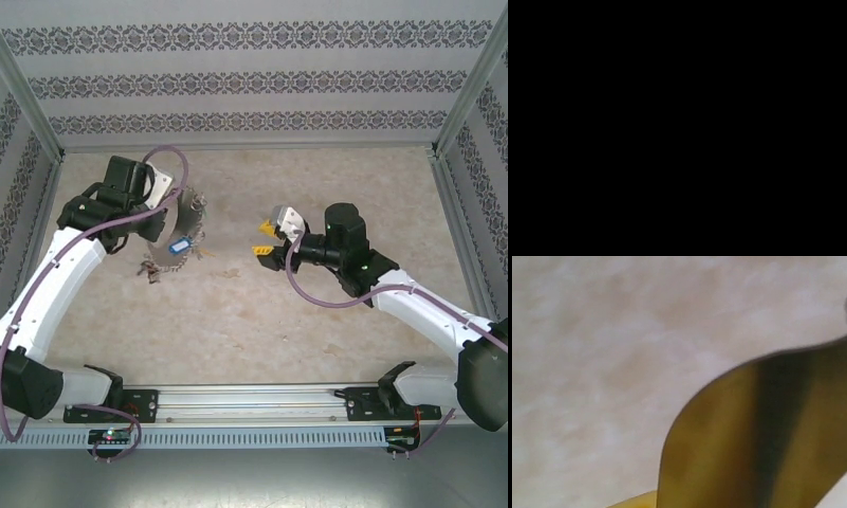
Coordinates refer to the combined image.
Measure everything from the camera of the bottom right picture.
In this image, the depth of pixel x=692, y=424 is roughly 7.2 cm.
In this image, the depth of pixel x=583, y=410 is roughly 40.4 cm.
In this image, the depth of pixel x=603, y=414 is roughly 39.3 cm.
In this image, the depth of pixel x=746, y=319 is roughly 34.3 cm.
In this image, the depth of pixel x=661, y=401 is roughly 36.9 cm.
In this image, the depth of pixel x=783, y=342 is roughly 32.8 cm.
